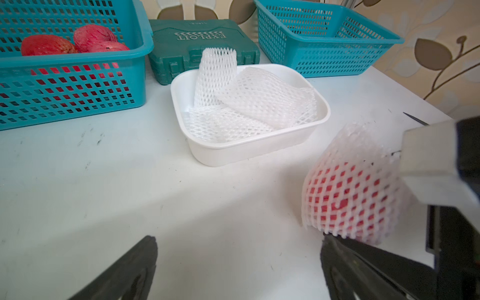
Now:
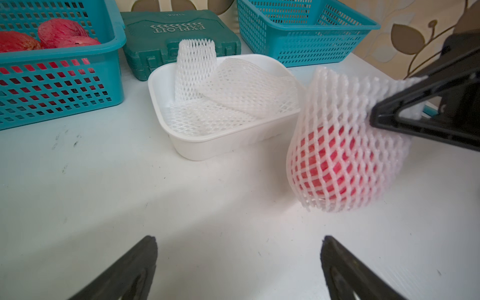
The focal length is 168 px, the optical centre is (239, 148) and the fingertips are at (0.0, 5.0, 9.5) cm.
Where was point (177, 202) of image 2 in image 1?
[190, 206]
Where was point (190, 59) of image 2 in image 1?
[212, 67]
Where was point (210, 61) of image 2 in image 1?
[231, 69]
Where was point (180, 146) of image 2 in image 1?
[197, 151]
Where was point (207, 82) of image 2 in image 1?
[227, 90]
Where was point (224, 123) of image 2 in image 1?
[242, 131]
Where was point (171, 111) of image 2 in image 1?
[190, 115]
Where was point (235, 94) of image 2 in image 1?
[254, 102]
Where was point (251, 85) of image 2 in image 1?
[270, 95]
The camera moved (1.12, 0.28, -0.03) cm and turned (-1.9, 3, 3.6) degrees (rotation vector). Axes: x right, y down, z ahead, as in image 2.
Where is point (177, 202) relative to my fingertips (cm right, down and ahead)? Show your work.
In image 1: (190, 206)
Lens distortion: small
With the camera's turn undone = (190, 206) rotated by (1.9, -3, -3.6) degrees = (185, 204)
Shift in x = 185 − 177 = 8 px, too small to triangulate
Estimated depth ≈ 21.6 cm
Right of the camera ≈ -8.0 cm
Down from the camera ≈ 6.5 cm
From the fingertips = (right, down, depth) − fingertips = (-8.0, 6.5, 21.6) − (0.0, 5.0, 9.5) = (-8.0, 1.5, 12.1) cm
Would closing now pinch that exact spot? no
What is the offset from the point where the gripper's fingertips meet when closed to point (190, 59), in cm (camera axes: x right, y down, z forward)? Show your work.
In image 1: (212, 67)
Lens distortion: small
With the camera's turn undone = (212, 67) rotated by (1.9, -3, -3.6) degrees = (197, 61)
Shift in x = 197 − 190 = 7 px, too small to triangulate
Estimated depth ≈ 25.3 cm
Right of the camera ≈ -7.3 cm
Down from the camera ≈ -12.6 cm
From the fingertips = (right, down, depth) − fingertips = (-7.3, -12.6, 25.3) − (0.0, 5.0, 9.5) = (-7.3, -17.6, 15.8) cm
Would closing now pinch that exact spot? no
